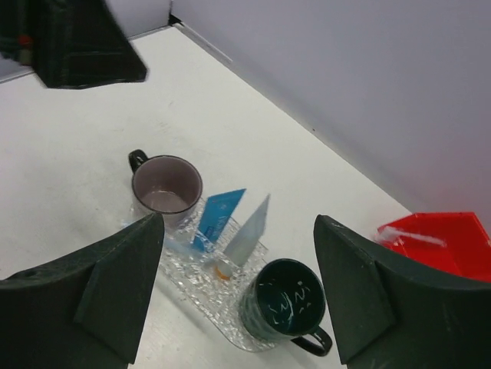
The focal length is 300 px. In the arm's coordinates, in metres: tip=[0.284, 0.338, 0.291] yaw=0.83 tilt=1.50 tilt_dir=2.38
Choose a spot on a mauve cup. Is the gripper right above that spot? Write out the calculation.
Mauve cup: at (166, 182)
Going straight down, the gripper lands at: (183, 330)
Error right in the picture ≈ -0.050 m
Error up in the picture ≈ 0.191 m
Picture right, in the arm's axes = (cos(yaw), sin(yaw)) = (cos(0.83), sin(0.83)) = (0.675, 0.738)
Picture up, in the arm's axes = (-sin(yaw), cos(yaw)) = (-0.738, 0.675)
Move = error right × picture right + error up × picture up = -0.050 × (0.675, 0.738) + 0.191 × (-0.738, 0.675) = (-0.175, 0.092) m
Target = tip + move = (0.284, 0.338) + (-0.175, 0.092) = (0.109, 0.430) m
Distance to move = √((-0.175)² + 0.092²) = 0.198 m
Lined up (within 0.02 m)? 0.198 ≥ 0.02, so no
